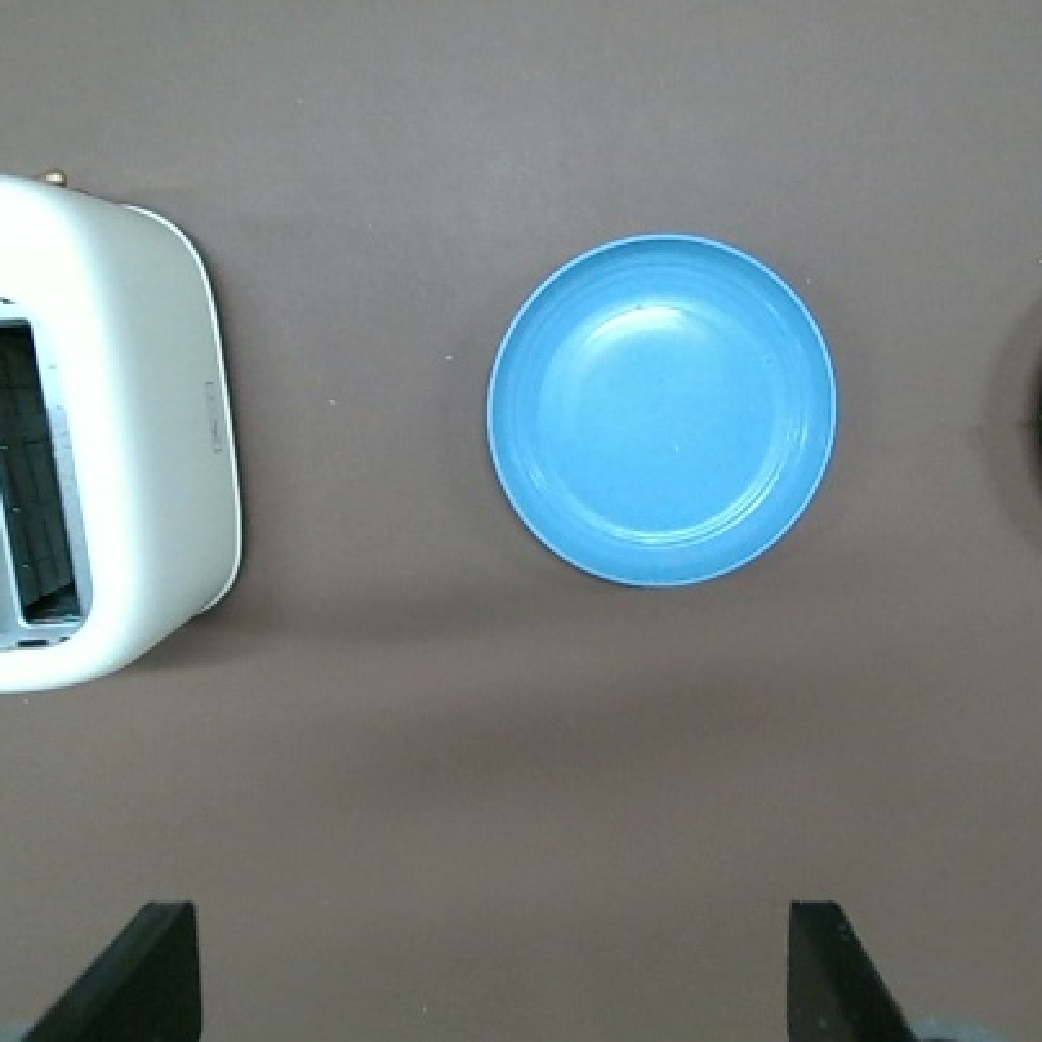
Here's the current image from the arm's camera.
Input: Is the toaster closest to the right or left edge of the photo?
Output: left
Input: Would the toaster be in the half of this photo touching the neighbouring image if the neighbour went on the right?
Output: no
